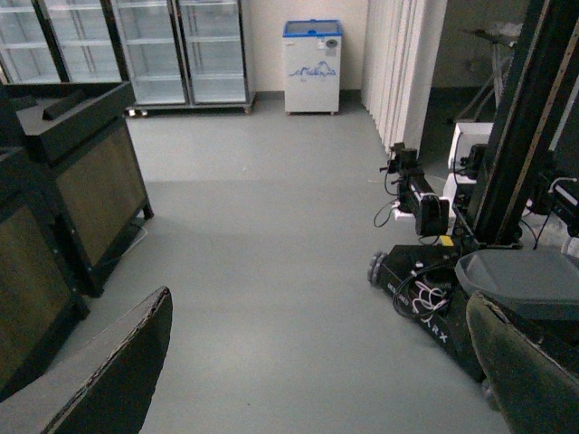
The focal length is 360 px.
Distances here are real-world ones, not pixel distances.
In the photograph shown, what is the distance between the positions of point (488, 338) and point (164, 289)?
0.087 metres

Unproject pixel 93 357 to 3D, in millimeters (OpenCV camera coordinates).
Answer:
(-39, 27, 71)

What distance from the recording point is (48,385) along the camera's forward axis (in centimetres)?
6.5

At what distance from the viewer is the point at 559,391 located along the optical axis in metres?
0.071

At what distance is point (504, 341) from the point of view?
0.278ft

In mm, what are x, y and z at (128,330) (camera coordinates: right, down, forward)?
(-36, 24, 79)

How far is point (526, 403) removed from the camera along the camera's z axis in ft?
0.260

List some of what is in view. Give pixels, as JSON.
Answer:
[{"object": "small white freezer", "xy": [312, 68]}]

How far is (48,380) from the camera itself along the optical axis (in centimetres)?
6.6

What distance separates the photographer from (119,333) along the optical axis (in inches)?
3.09

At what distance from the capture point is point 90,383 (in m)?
0.066

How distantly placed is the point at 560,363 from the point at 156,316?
89mm

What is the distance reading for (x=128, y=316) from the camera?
8.5cm
